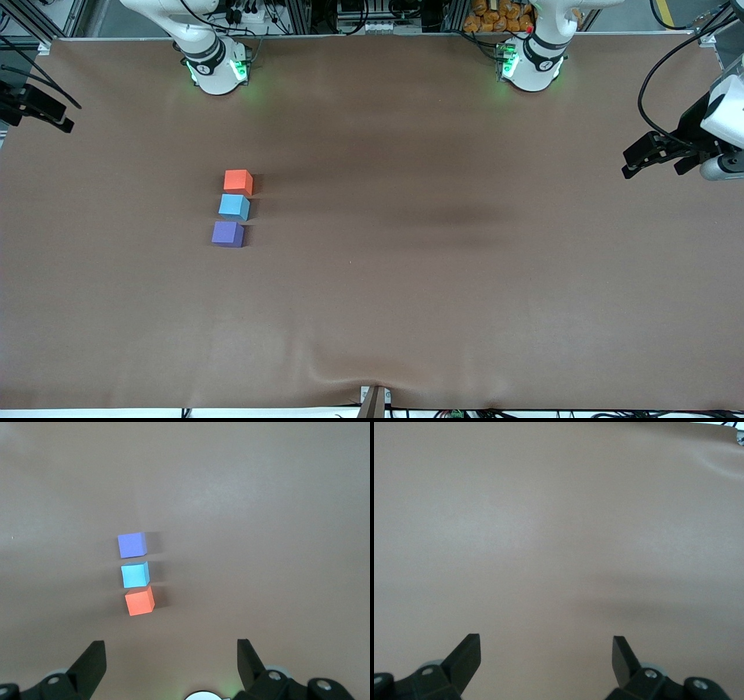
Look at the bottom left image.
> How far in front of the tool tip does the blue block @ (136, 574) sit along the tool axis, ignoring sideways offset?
Still 43.1 centimetres.
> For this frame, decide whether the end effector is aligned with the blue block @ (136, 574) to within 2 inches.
No
